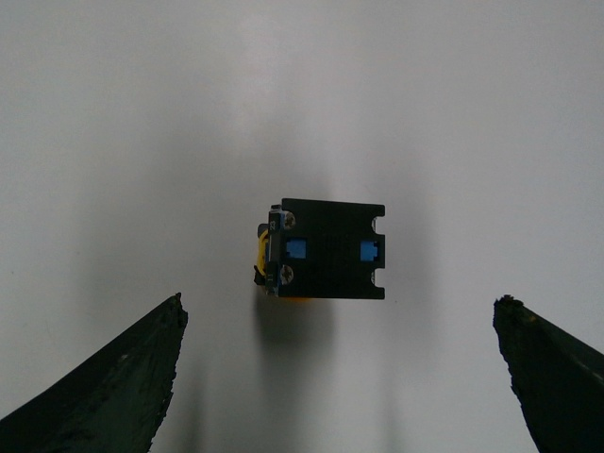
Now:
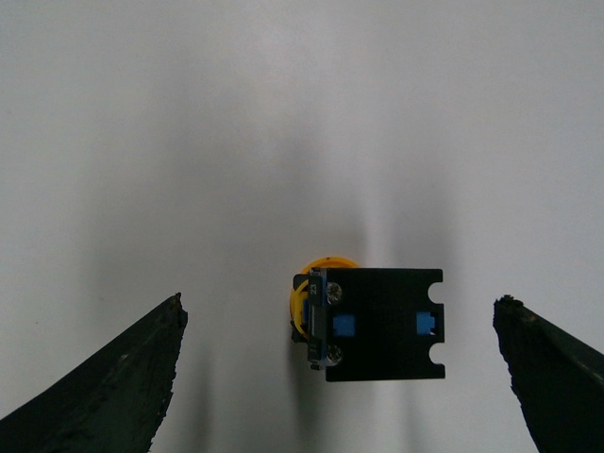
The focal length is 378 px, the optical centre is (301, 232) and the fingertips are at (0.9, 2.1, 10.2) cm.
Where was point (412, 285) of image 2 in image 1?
[358, 217]
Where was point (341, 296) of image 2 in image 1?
[295, 224]
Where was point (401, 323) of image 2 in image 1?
[347, 249]
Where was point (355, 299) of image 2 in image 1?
[306, 226]
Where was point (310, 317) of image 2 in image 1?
[269, 250]
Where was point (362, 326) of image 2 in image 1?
[312, 250]
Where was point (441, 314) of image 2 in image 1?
[382, 244]
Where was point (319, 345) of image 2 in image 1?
[275, 273]
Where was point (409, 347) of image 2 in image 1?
[353, 271]
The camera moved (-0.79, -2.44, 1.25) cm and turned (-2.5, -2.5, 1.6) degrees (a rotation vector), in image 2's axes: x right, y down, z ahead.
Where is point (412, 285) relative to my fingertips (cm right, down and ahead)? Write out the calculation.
In image 1: (358, 217)
Lens distortion: small
Without the rotation = (358, 217) rotated by (2.5, 2.5, -1.6) degrees = (374, 198)
Parallax in y = 198 - 285 = -87 px
Pixels from centre = 198 - 232 = -34 px
Depth = (focal length · move down - pixels from centre · move ahead) / parallax = (378 · (-2.44) - (-34) · 1.25) / (-87) = (-922.32 - (-42.5)) / (-87) = -879.82 / (-87) = 10.1 cm
Right of the camera = (x - centre x) · depth / focal length = (412 - 301) · 10.1 / 378 = 3.0 cm
Down from the camera = (y - centre y) · depth / focal length = (285 - 232) · 10.1 / 378 = 1.4 cm
Offset = (right, down, depth) - fingertips = (3.0, 1.4, 10.1) - (0.9, 2.1, 10.2) = (2.1, -0.7, -0.1) cm
Between the fingers? maybe
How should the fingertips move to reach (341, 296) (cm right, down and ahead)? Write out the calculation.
In image 1: (295, 224)
Lens distortion: small
Without the rotation = (295, 224) rotated by (2.5, 2.5, -1.6) degrees = (311, 207)
Parallax in y = 207 - 296 = -89 px
Pixels from centre = 207 - 232 = -25 px
Depth = (focal length · move down - pixels from centre · move ahead) / parallax = (378 · (-2.44) - (-25) · 1.25) / (-89) = (-922.32 - (-31.25)) / (-89) = -891.07 / (-89) = 10.0 cm
Right of the camera = (x - centre x) · depth / focal length = (341 - 301) · 10.0 / 378 = 1.1 cm
Down from the camera = (y - centre y) · depth / focal length = (296 - 232) · 10.0 / 378 = 1.7 cm
Offset = (right, down, depth) - fingertips = (1.1, 1.7, 10.0) - (0.9, 2.1, 10.2) = (0.2, -0.4, -0.2) cm
Between the fingers? yes
